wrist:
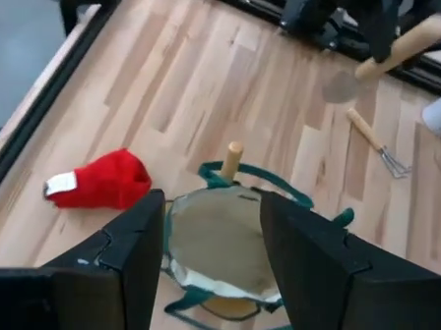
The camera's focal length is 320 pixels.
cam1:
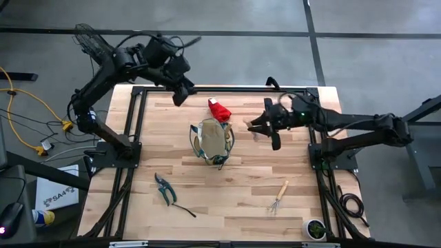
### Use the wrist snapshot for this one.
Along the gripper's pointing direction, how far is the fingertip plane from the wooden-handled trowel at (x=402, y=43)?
149 millimetres.

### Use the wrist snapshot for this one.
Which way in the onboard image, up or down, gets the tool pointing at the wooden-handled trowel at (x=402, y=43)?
Up.

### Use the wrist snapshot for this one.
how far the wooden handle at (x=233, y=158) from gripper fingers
243 millimetres.

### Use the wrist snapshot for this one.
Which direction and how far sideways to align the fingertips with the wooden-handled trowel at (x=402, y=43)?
Right: 147 millimetres.

